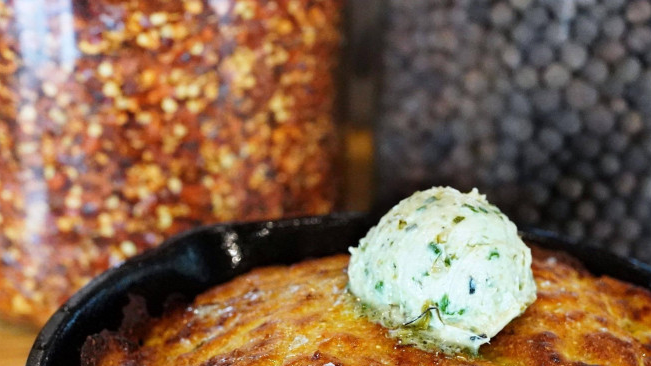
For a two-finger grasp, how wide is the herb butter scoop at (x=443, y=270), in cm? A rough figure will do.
4 centimeters
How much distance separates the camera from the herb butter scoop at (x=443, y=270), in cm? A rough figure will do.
34 centimeters
